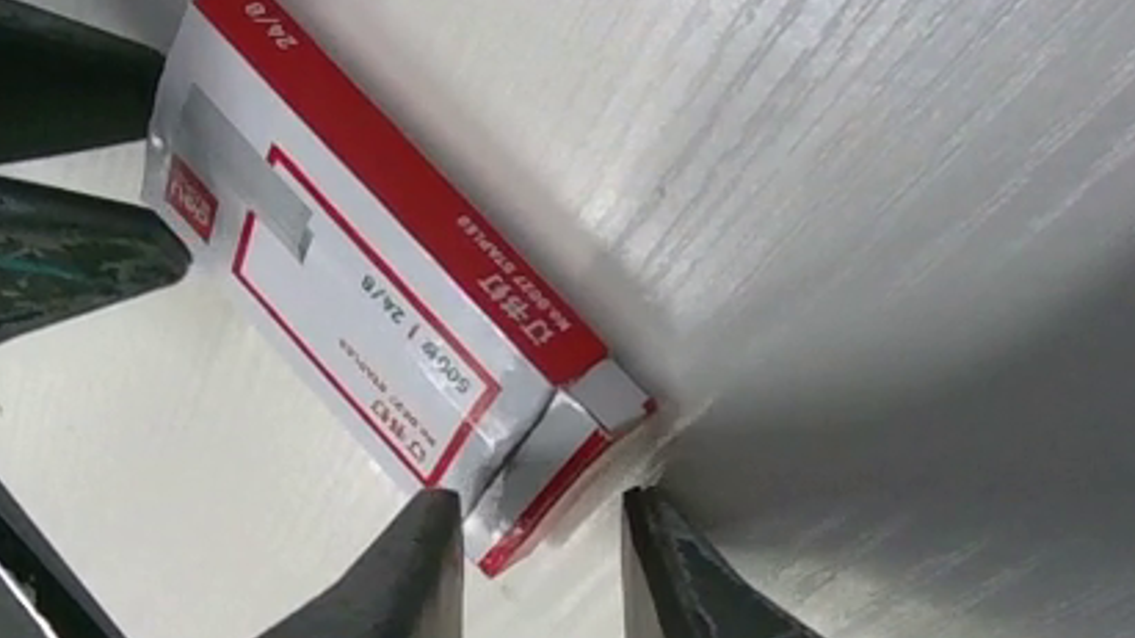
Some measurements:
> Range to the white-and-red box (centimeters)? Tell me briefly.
It's about 14.3 centimetres away.
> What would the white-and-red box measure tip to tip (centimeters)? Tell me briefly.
That's around 7.6 centimetres.
